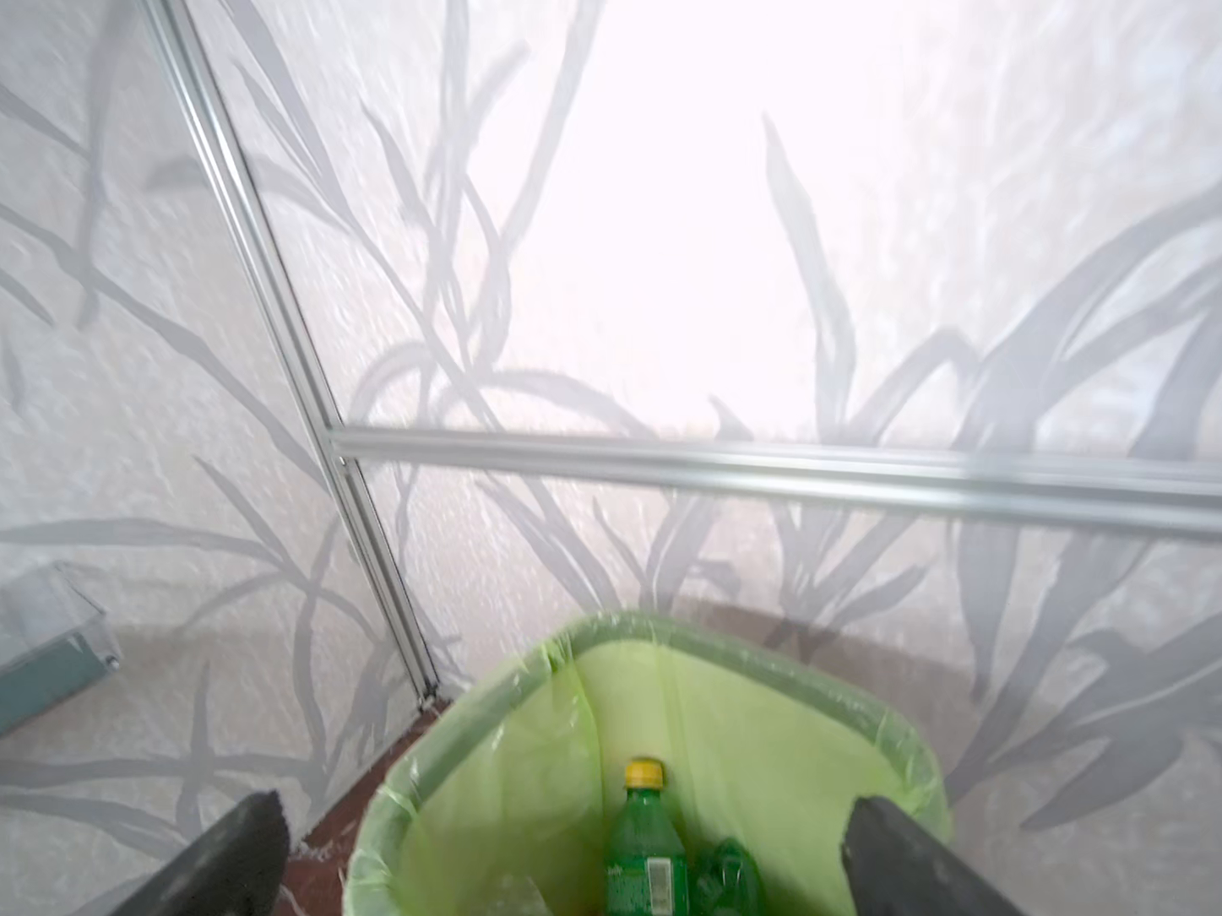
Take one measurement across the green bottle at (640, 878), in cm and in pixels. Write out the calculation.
True size ≈ 5.8 cm
Edges: (606, 878), (687, 878)
Apparent size = 687 − 606 = 81 px
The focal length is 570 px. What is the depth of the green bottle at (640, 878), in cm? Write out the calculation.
Distance = focal length × true size ÷ apparent size = 570 × 5.8 ÷ 81 = 40.8 cm
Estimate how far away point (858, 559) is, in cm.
42.7
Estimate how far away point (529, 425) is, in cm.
55.8
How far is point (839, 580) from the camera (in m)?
0.444
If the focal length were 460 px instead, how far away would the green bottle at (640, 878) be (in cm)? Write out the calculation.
Distance = focal length × true size ÷ apparent size = 460 × 5.8 ÷ 81 = 32.9 cm
